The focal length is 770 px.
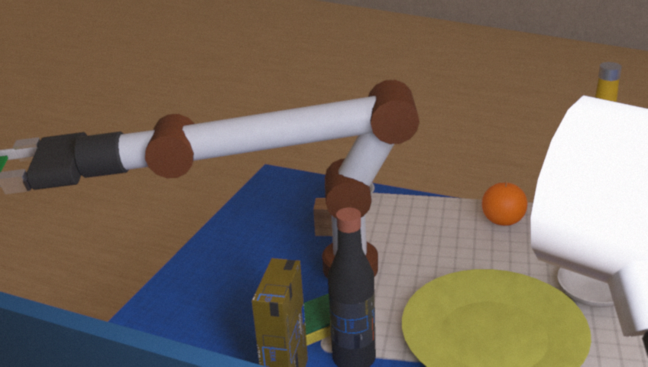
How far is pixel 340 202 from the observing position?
111.8cm

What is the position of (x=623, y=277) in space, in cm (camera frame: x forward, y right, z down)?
(43.8, 17.0, 5.4)

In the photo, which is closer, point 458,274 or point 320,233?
point 458,274

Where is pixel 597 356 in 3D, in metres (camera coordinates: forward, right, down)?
(1.035, 0.366, 0.232)

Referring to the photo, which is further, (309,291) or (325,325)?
(309,291)

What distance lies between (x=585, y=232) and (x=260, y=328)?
0.560m

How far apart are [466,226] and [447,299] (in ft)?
0.697

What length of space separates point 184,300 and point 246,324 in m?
0.117

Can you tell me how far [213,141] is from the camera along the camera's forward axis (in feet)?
3.527

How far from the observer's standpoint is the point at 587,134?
44.5cm

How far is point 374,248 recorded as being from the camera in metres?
1.214

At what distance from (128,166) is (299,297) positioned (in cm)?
31.7

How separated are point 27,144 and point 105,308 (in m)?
1.375

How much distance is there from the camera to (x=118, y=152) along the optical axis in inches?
42.52

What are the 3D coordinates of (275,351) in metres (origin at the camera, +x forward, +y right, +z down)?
(0.945, -0.059, 0.205)

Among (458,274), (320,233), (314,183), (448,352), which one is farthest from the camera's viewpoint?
(314,183)

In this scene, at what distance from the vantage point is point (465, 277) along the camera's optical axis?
116.5cm

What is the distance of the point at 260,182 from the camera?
1.486m

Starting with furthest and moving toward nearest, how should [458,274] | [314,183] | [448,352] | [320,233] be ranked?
[314,183] → [320,233] → [458,274] → [448,352]

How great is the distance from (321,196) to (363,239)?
26.8 cm

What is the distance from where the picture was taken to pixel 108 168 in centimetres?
108.9

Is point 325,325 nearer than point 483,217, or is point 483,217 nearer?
point 325,325

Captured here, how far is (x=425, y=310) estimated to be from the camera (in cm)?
111.2
